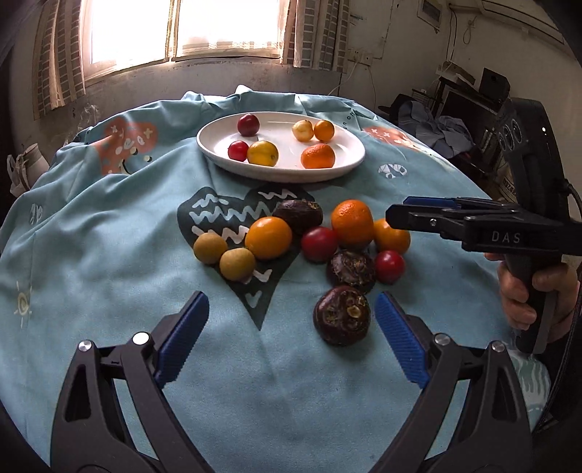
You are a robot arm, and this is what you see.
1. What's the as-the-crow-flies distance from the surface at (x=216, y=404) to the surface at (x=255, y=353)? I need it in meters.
0.045 m
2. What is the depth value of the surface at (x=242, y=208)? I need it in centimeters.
22.1 cm
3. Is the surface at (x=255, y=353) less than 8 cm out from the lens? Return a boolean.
false
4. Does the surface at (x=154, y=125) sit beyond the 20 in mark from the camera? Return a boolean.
false
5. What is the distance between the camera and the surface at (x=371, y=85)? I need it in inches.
44.0 in
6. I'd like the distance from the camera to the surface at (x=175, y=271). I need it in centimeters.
16.7 cm
